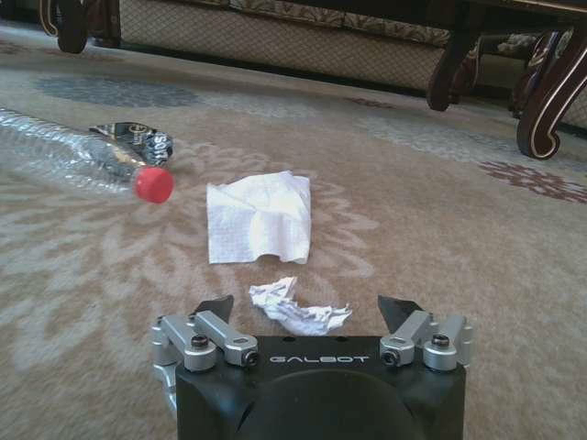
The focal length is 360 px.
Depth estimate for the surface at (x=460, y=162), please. About 717 mm.
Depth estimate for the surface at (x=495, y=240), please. About 406 mm.
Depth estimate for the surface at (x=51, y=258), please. About 261 mm.
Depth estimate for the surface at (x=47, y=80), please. About 855 mm.
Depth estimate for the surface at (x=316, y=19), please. About 1688 mm.
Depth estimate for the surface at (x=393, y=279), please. About 305 mm.
